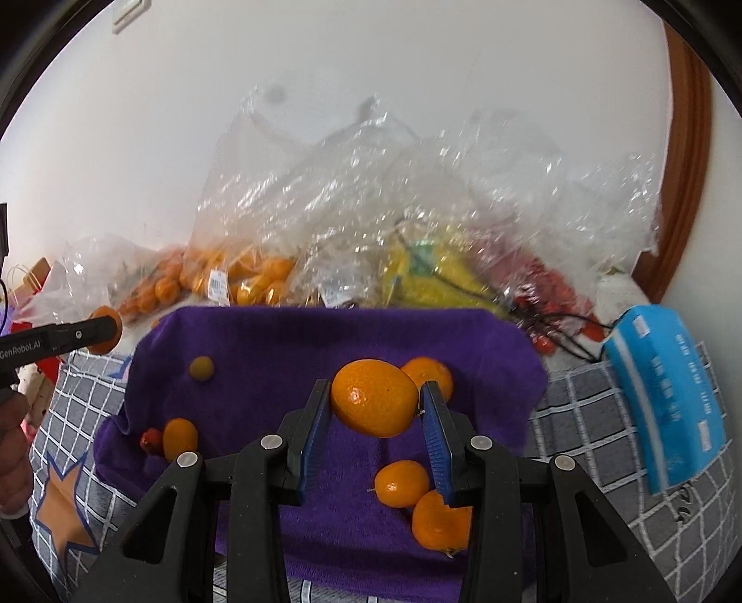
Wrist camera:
open gripper how much for the oval orange fruit at (374, 398), in mm? Answer: Around 36 millimeters across.
What depth does the camera see the oval orange fruit at (374, 398) at, in mm? Answer: I'd say 107 millimeters.
